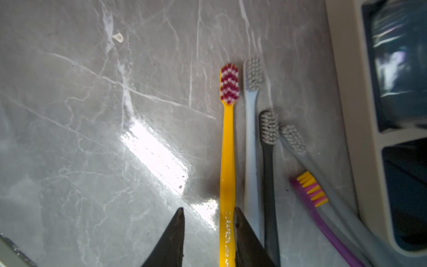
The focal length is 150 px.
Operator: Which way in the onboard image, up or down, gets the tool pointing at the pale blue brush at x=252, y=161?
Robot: Up
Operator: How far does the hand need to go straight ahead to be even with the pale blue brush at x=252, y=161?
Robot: Approximately 2.8 centimetres
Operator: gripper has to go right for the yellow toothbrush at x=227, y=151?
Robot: Yes
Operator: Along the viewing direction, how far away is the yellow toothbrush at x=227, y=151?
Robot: Approximately 10.9 centimetres
